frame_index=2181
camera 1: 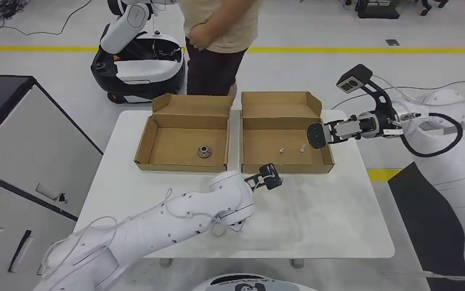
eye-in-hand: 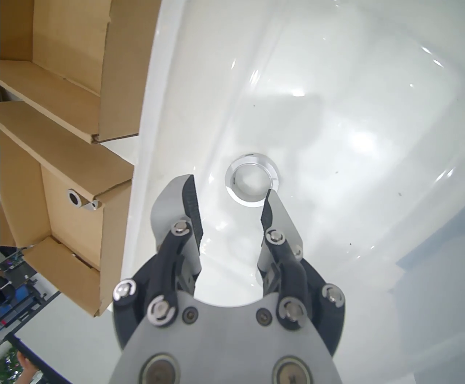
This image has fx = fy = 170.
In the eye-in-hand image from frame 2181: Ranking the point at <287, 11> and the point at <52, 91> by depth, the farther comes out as the point at <52, 91>.
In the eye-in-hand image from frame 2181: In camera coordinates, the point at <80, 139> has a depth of 203 mm.
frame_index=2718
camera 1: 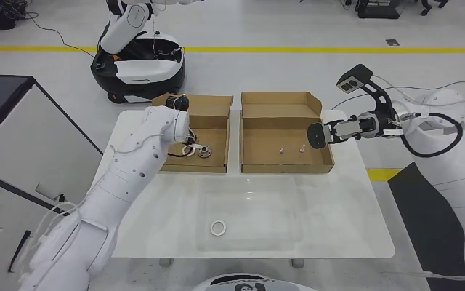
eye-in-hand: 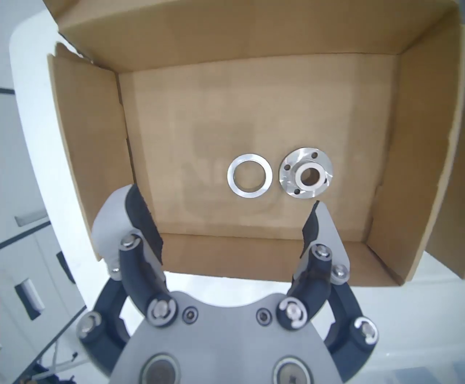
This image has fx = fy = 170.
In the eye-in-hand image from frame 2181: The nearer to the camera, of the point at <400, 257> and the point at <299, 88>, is the point at <299, 88>.
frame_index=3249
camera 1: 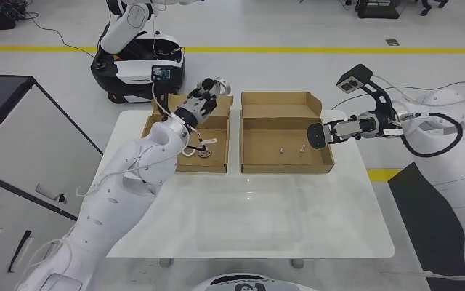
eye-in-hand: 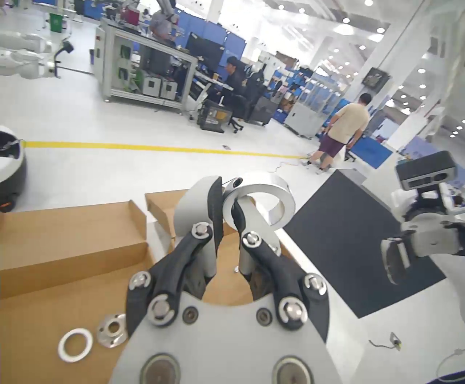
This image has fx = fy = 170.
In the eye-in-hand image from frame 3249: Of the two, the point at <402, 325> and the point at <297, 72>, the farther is the point at <297, 72>.
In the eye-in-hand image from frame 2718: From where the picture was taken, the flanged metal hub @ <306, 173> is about 185 mm away.
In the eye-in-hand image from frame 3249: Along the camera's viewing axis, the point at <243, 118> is 3875 mm out.
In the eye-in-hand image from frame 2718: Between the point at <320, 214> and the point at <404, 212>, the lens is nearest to the point at <320, 214>.
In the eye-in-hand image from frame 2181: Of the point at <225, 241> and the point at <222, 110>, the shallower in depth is the point at <222, 110>.
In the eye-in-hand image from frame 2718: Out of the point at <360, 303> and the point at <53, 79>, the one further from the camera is the point at <360, 303>.
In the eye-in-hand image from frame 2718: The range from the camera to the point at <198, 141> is 199 mm.
